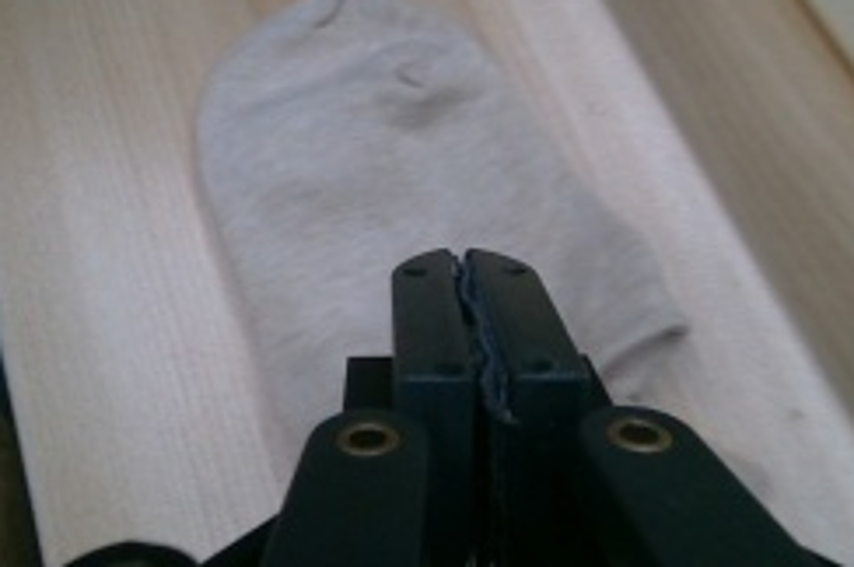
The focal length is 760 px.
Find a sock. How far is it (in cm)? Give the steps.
Location: (383, 159)
Edge pixels: (233, 269), (568, 170)
Size in pixels = sqrt((568 - 233)**2 + (269 - 170)**2) = 349 px
Real size ~ 8.3 cm
Distance = focal length * real size / size in pixels = 760 * 8.3 / 349 = 18.1 cm
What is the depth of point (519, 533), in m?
0.066
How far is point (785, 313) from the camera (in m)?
0.167
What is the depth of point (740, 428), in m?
0.160
